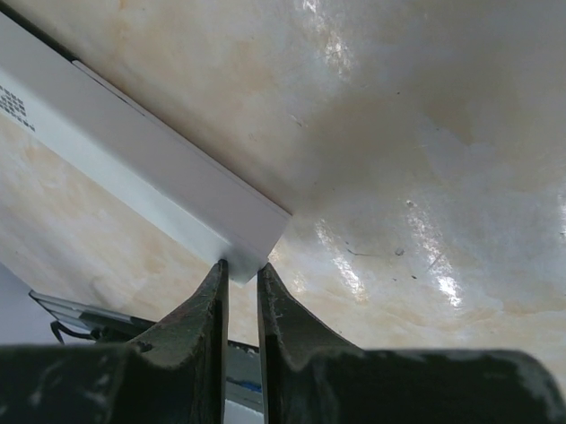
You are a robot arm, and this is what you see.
Prompt: What's the distance to the spot at column 444, row 90 from the camera position?
[A] 17.6 centimetres
[B] 8.9 centimetres
[C] 4.5 centimetres
[D] 2.3 centimetres
Response: [B] 8.9 centimetres

Prompt: What's the distance to the spot at column 439, row 38 from the camera position?
[A] 4.0 centimetres
[B] 8.2 centimetres
Response: [B] 8.2 centimetres

Prompt: What's the distance to the spot at column 147, row 189 from the camera position?
[A] 6.1 centimetres
[B] 28.1 centimetres
[C] 2.8 centimetres
[D] 13.0 centimetres
Response: [D] 13.0 centimetres

